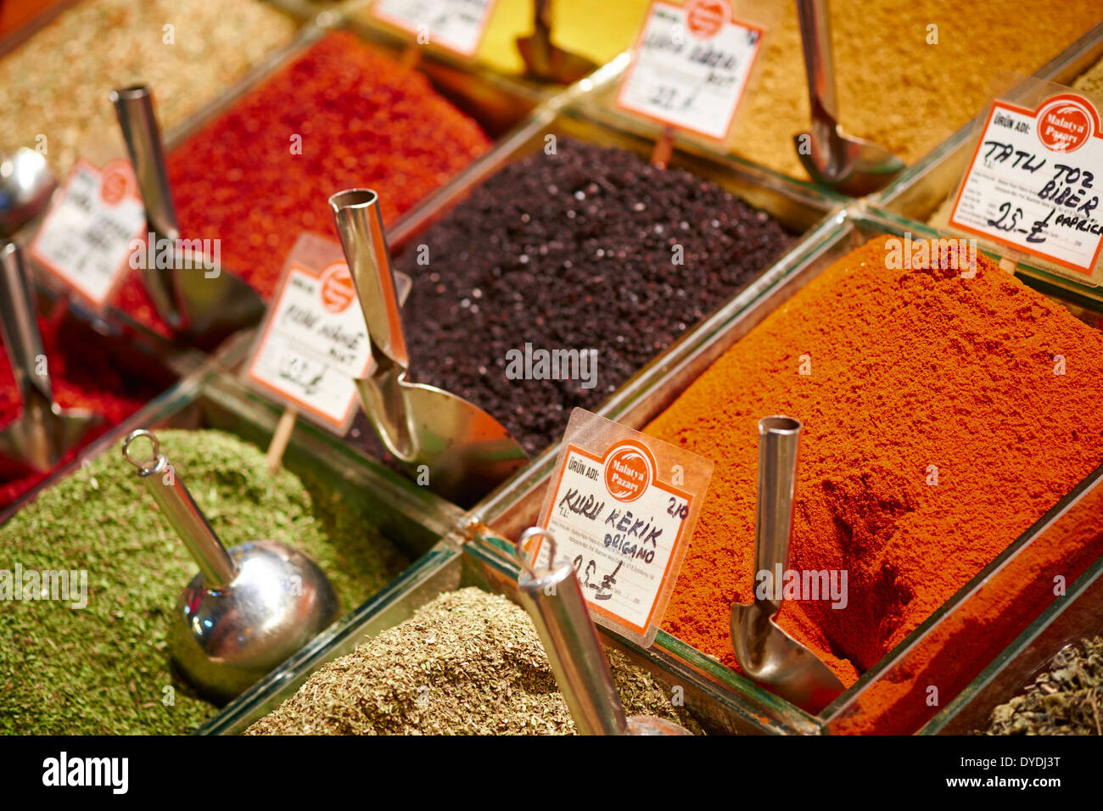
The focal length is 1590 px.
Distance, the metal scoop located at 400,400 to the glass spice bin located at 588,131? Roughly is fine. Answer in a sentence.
The 3D distance between the metal scoop located at 400,400 and the glass spice bin located at 588,131 comes to 30 centimeters.

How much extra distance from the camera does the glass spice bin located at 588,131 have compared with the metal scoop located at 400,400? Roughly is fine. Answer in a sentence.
Seen from the camera, the glass spice bin located at 588,131 lies further off than the metal scoop located at 400,400 by about 22 centimeters.

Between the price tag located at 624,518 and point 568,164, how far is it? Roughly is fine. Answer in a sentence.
The actual distance between point 568,164 and the price tag located at 624,518 is close to 36 centimeters.

